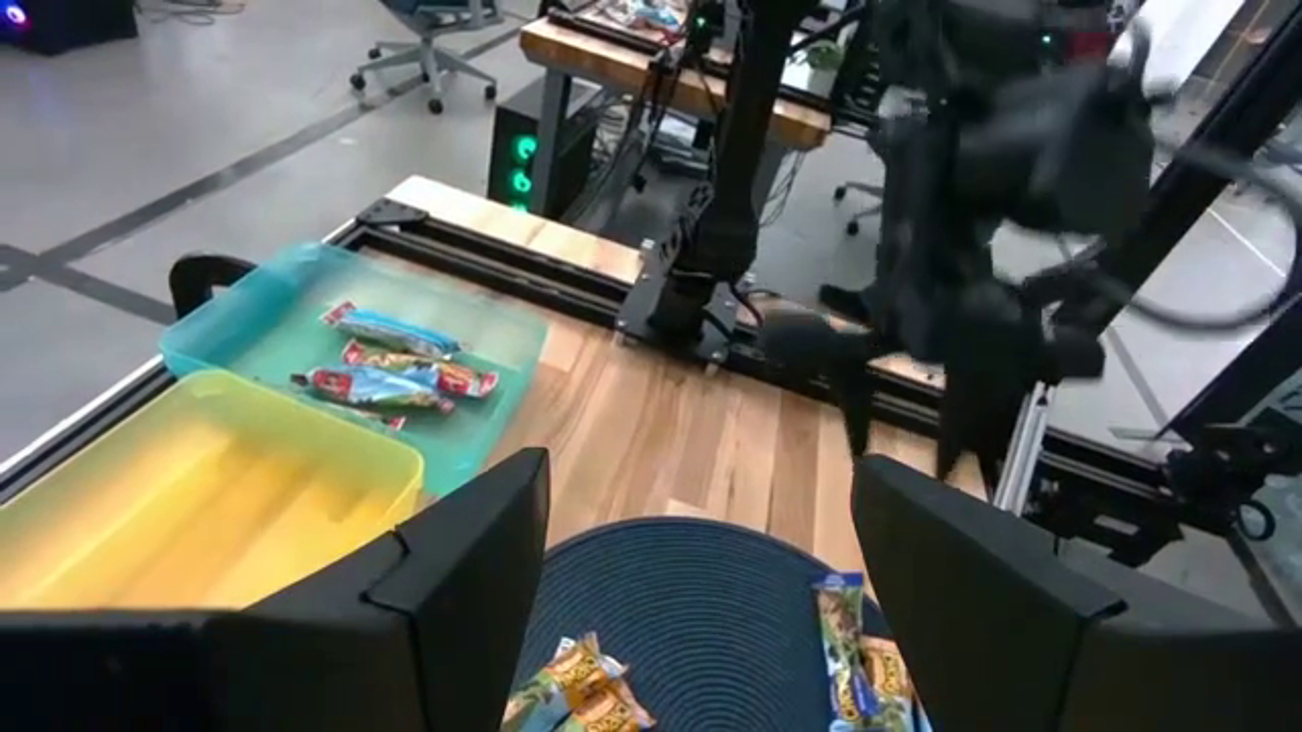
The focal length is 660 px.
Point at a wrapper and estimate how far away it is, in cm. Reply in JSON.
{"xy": [363, 324], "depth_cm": 64.6}
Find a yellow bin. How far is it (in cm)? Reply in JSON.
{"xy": [232, 489], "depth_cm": 49.6}
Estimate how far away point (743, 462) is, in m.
0.660
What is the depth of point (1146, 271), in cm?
60.0
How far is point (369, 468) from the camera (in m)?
0.503
